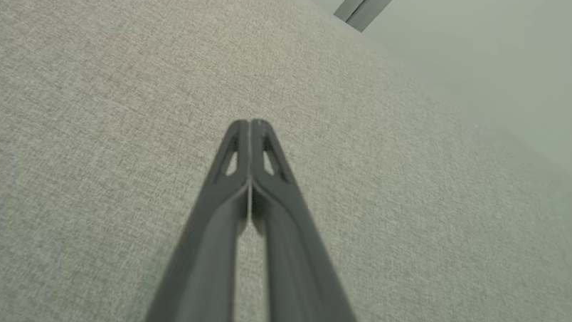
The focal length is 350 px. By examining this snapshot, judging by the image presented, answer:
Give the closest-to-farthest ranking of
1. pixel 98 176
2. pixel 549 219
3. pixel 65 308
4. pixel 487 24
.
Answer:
1. pixel 65 308
2. pixel 98 176
3. pixel 549 219
4. pixel 487 24

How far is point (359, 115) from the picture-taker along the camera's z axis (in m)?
0.283

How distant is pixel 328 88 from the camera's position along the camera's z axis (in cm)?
28.0

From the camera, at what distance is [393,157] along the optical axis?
27.6 cm

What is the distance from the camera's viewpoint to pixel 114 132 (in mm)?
159

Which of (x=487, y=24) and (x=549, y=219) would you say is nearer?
(x=549, y=219)

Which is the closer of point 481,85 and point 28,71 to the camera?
point 28,71

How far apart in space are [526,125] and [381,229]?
2.732 feet

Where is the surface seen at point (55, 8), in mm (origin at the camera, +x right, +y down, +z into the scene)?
(-130, -85, 171)

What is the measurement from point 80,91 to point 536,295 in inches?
13.34

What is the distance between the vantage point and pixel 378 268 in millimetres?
213

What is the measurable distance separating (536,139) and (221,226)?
1.042m

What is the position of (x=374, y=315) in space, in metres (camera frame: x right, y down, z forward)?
(0.045, 0.079, 0.197)

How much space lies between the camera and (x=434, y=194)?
281 millimetres

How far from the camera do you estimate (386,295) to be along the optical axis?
0.207 metres

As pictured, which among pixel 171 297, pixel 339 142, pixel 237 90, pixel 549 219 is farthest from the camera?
pixel 549 219

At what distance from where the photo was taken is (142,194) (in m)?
0.154

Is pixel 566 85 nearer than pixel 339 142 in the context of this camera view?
No

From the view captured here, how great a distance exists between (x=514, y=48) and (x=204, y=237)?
33.71 inches

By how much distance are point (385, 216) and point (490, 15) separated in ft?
2.100

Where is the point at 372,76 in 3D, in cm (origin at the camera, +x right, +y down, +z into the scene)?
(8.3, -8.2, 33.9)

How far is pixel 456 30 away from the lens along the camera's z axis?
711 mm

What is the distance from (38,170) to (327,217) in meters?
0.149
